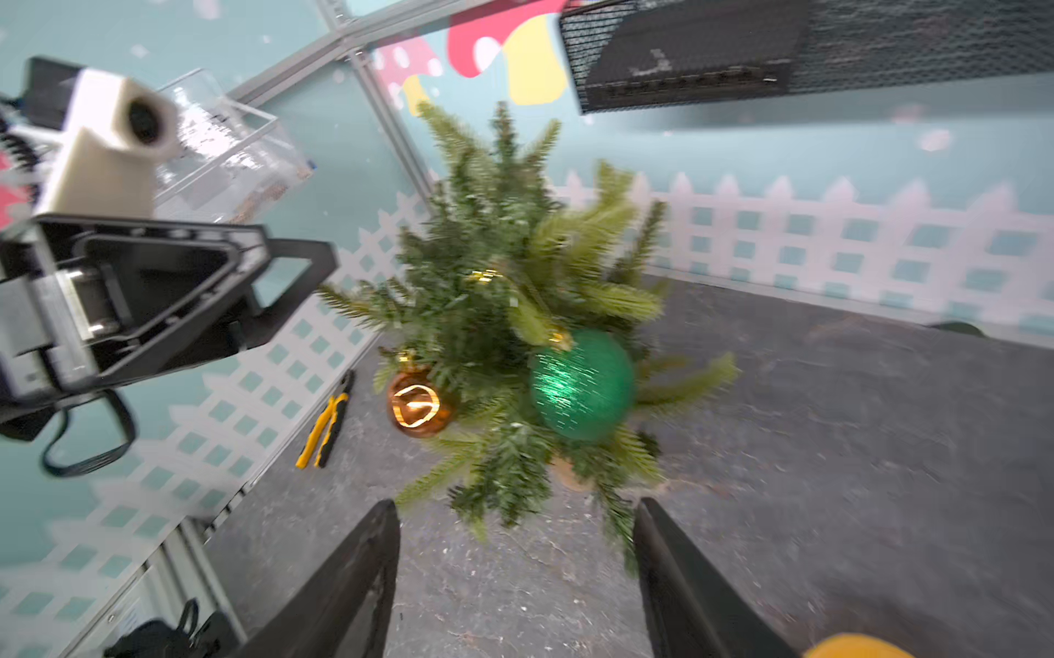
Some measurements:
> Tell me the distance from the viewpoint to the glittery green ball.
Close to 0.191 m.
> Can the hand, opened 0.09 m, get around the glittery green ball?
yes
